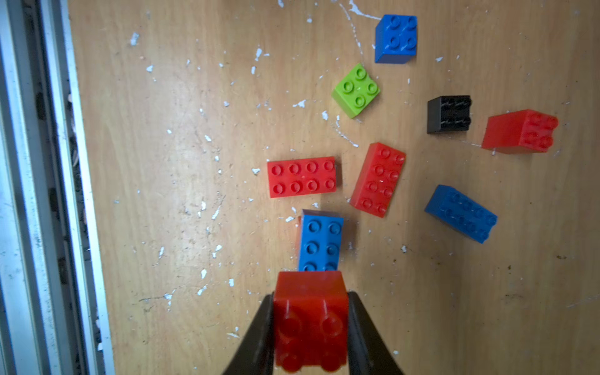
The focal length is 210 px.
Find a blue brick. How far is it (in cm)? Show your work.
Position in the image: (451, 206)
Endpoints: (432, 195), (490, 230)
Size in the image = sqrt((490 - 432)^2 + (230 - 195)^2) = 68 px
Physical size: about 6.7 cm
Depth = focal length * physical size / size in the image = 210 * 6.7 / 68 = 20.7 cm
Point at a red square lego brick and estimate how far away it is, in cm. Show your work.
Position in the image: (311, 296)
Endpoints: (274, 322), (347, 320)
Size in the image = sqrt((347 - 274)^2 + (322 - 320)^2) = 73 px
Physical size: about 2.8 cm
Depth = focal length * physical size / size in the image = 210 * 2.8 / 73 = 8.1 cm
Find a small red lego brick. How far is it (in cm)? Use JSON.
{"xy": [384, 160], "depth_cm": 20.1}
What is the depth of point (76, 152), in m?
0.214
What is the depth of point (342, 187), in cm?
22.0
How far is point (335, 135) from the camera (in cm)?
21.3
